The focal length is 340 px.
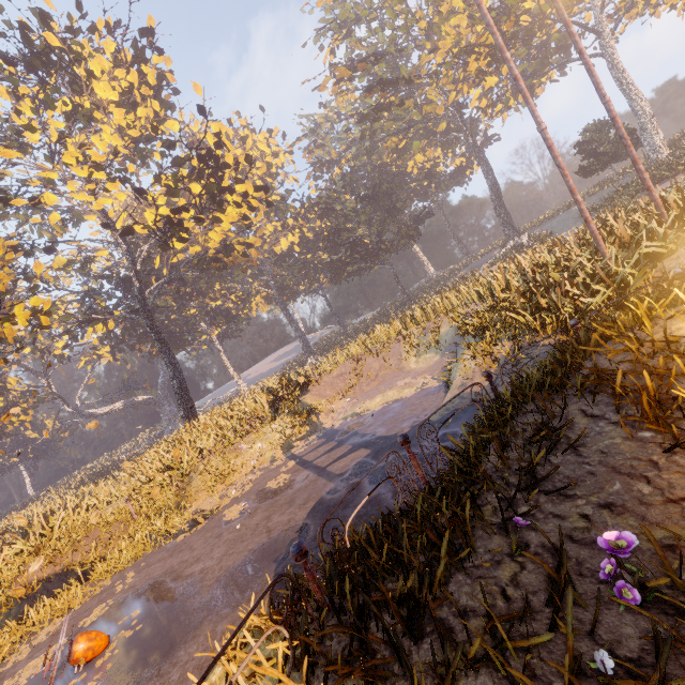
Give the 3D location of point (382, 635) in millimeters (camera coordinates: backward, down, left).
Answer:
(-2555, 2183, -299)

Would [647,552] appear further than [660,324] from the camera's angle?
No

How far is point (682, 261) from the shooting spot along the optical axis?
772 cm

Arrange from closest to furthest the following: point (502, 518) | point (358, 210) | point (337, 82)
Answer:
point (502, 518) < point (337, 82) < point (358, 210)

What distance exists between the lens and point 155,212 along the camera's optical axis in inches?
901

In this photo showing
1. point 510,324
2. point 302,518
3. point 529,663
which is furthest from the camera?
point 510,324

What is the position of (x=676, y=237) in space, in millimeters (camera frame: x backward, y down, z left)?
(-8602, -2648, -8400)

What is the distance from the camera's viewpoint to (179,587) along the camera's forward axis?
684cm

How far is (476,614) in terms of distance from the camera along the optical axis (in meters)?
2.30

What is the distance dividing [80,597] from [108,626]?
8.84ft

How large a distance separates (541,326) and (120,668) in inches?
423

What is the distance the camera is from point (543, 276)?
10.5 meters

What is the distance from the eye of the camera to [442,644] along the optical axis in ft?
6.58

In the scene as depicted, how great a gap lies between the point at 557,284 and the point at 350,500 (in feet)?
25.0

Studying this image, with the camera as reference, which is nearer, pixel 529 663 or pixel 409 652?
pixel 529 663

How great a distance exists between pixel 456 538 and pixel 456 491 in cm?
41

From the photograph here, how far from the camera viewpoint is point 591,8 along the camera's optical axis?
28.5m

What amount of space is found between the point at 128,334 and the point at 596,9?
2180 inches

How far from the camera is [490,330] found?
9859 mm

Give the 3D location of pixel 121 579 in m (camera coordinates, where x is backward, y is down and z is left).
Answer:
(-8.79, 6.08, 5.67)

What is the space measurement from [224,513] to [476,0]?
15.2 meters

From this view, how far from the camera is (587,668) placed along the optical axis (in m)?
1.78

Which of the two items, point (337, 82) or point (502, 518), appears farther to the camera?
point (337, 82)
